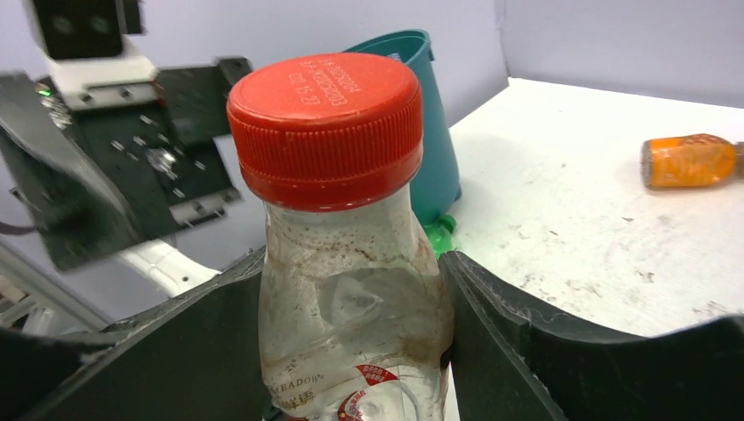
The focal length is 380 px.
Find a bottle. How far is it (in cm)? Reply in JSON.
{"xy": [685, 161], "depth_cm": 47.4}
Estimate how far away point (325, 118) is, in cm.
6.3
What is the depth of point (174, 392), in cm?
6.5
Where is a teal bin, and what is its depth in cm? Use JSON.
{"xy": [404, 46], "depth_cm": 60.1}
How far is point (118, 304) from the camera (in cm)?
69.9
